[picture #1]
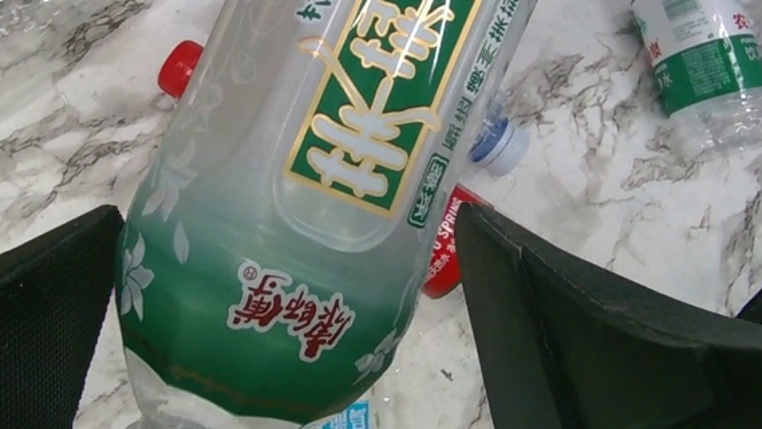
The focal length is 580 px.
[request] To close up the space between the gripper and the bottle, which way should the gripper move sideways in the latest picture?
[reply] Right.
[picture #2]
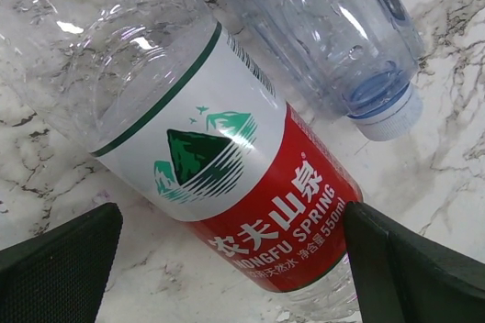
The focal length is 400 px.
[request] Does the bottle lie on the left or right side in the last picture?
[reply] Left.
